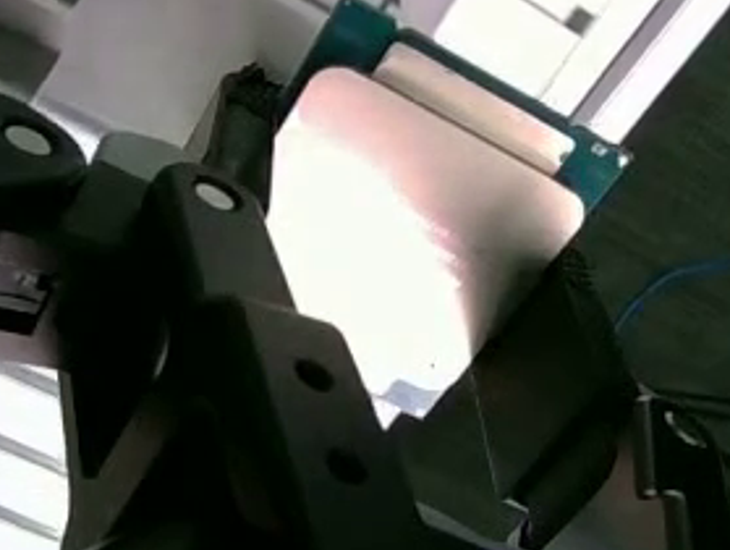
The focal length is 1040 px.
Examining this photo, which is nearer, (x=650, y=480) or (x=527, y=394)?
(x=650, y=480)

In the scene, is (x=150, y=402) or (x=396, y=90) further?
(x=396, y=90)

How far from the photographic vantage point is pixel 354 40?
0.15 m

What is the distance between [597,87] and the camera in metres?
0.37

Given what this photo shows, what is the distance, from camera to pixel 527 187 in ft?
0.50

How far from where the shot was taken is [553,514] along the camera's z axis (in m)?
0.13

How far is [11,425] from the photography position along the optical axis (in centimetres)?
45.0

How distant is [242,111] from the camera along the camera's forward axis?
14.8cm

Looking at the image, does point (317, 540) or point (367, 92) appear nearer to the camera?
point (317, 540)

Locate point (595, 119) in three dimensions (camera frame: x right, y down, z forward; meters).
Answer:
(0.082, -0.056, 0.376)

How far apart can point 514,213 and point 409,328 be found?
0.92 inches

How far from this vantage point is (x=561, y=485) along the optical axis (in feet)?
0.43

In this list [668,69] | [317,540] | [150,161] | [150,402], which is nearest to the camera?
[317,540]

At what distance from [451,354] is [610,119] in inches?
9.33

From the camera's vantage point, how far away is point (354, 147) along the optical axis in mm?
150

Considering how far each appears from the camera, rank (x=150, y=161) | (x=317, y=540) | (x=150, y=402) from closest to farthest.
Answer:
(x=317, y=540) → (x=150, y=402) → (x=150, y=161)

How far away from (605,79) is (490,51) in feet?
0.14

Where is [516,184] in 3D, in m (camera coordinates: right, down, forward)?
(0.022, -0.013, 0.153)

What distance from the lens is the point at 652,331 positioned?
4.718 feet

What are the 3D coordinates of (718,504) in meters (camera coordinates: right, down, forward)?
(0.037, 0.024, 0.110)

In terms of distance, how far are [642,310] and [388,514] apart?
138.9cm

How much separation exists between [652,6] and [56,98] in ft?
0.68
